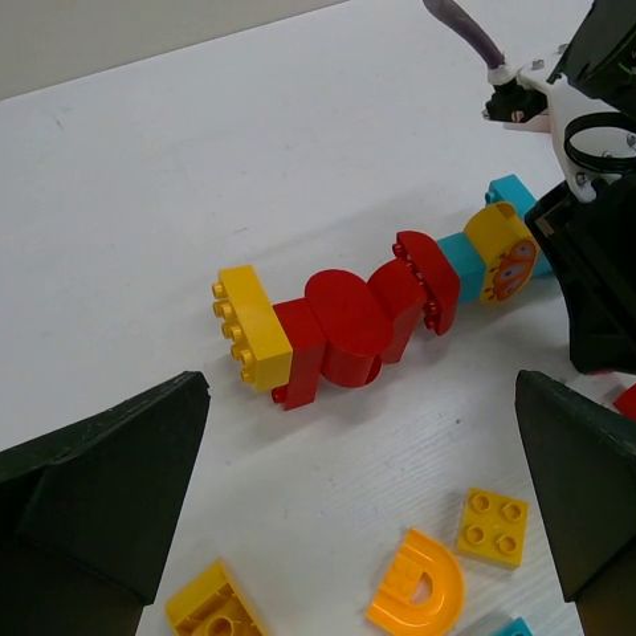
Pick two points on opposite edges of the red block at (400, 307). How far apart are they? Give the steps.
Actual size ≈ 5.0 cm
Opposite edges: (392, 261), (407, 343)
Size in the image = √((407 - 392)² + (343 - 261)²) = 83 px
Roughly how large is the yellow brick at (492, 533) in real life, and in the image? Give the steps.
Actual size ≈ 3.3 cm
Opposite edges: (486, 561), (502, 495)
Size in the image = √((502 - 486)² + (561 - 495)²) = 68 px
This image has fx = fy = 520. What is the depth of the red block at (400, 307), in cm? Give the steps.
Distance from the camera = focal length × actual size / size in the image = 520 × 5.0 / 83 = 31.3 cm
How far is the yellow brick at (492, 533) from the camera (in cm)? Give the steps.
Distance from the camera = focal length × actual size / size in the image = 520 × 3.3 / 68 = 25.2 cm
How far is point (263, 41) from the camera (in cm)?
53.1
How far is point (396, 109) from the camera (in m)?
0.468
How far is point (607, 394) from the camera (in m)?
0.314
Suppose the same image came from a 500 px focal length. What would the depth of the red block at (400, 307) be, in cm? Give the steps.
Distance from the camera = focal length × actual size / size in the image = 500 × 5.0 / 83 = 30.1 cm
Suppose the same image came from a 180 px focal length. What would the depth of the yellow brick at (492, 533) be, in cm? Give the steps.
Distance from the camera = focal length × actual size / size in the image = 180 × 3.3 / 68 = 8.7 cm
